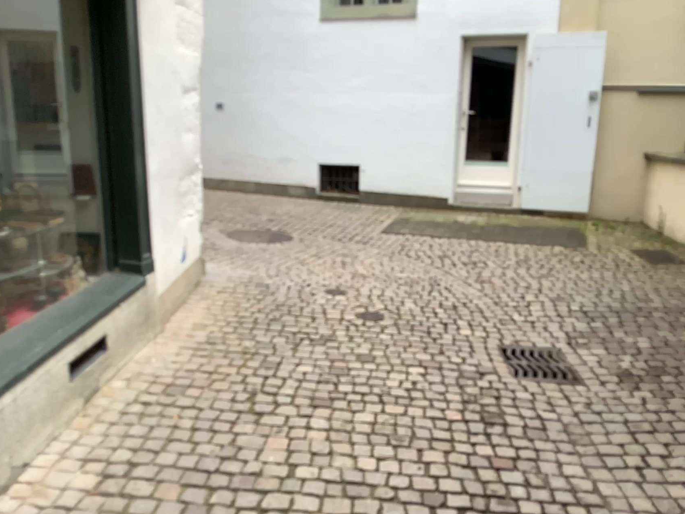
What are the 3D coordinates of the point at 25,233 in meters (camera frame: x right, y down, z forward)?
(-1.70, -0.13, 3.44)

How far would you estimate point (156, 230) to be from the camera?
4104 millimetres

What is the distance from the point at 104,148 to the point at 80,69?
430mm

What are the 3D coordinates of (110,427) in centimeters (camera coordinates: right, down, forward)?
(-102, 75, 281)

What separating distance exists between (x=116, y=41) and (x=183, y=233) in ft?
5.43

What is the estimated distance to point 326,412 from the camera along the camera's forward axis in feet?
10.1

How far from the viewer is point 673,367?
382 cm

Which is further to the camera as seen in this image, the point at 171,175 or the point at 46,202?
the point at 171,175

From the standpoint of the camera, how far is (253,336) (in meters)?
4.01

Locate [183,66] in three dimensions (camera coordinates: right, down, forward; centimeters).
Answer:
(-114, -137, 459)

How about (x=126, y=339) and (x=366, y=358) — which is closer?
(x=126, y=339)

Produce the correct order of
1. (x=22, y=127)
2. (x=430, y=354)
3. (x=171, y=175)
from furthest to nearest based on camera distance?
(x=171, y=175) > (x=430, y=354) > (x=22, y=127)

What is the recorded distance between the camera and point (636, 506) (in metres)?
2.46

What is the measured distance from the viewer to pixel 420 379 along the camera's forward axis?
353 centimetres

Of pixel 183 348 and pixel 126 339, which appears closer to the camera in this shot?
pixel 126 339

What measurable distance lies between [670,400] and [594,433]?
0.65 m

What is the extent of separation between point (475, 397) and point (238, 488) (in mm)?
1422

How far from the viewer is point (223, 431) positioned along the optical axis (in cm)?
285

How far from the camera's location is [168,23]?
4.16 m

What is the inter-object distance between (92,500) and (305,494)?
2.50 ft

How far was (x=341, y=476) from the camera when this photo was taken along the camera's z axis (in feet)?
8.39

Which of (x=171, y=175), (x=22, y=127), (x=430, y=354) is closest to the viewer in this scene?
(x=22, y=127)

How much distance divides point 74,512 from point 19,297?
1288 mm
